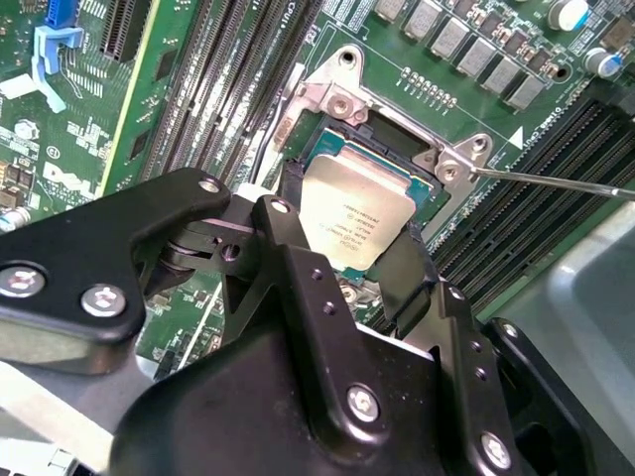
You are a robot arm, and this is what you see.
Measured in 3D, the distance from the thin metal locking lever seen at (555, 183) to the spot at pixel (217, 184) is nine centimetres.
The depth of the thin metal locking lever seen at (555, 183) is eleven centimetres.
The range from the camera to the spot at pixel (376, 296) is eighteen centimetres.
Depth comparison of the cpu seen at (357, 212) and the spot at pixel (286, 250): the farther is the cpu seen at (357, 212).
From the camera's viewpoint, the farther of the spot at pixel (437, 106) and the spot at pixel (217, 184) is the spot at pixel (437, 106).
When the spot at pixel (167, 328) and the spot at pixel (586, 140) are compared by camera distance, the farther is the spot at pixel (167, 328).
